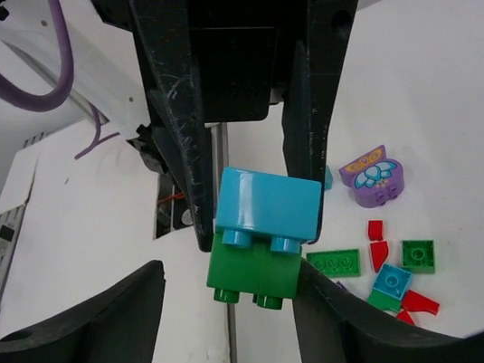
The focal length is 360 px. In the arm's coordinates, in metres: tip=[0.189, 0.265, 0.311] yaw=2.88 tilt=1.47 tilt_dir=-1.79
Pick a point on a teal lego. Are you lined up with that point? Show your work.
Teal lego: pixel (265, 205)
Going straight down, the gripper lands at: (227, 266)
Gap right in the image ~ 0.028 m
Gap up in the image ~ 0.000 m
Image right, in the arm's axes = (cos(yaw), sin(yaw)) = (cos(2.88), sin(2.88)) = (-0.966, 0.259)
Image up, in the arm's axes = (-sin(yaw), cos(yaw)) = (-0.259, -0.966)
Move = gap right * image right + gap up * image up = 0.028 * (-0.966, 0.259) + 0.000 * (-0.259, -0.966) = (-0.027, 0.007) m
New position = tip + move = (0.189, 0.265) + (-0.027, 0.007) = (0.162, 0.272) m
Length of the move = sqrt((-0.027)**2 + 0.007**2) = 0.028 m
Lined up (within 0.02 m)? 0.028 >= 0.02, so no
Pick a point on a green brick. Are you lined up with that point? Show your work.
Green brick: pixel (417, 253)
Going straight down, the gripper lands at: (227, 266)
Gap right in the image ~ 0.103 m
Gap up in the image ~ 0.115 m
Image right, in the arm's axes = (cos(yaw), sin(yaw)) = (cos(2.88), sin(2.88)) = (-0.966, 0.259)
Image up, in the arm's axes = (-sin(yaw), cos(yaw)) = (-0.259, -0.966)
Move = gap right * image right + gap up * image up = 0.103 * (-0.966, 0.259) + 0.115 * (-0.259, -0.966) = (-0.129, -0.084) m
New position = tip + move = (0.189, 0.265) + (-0.129, -0.084) = (0.060, 0.181) m
Length of the move = sqrt((-0.129)**2 + (-0.084)**2) = 0.154 m
Lined up (within 0.02 m)? 0.154 >= 0.02, so no
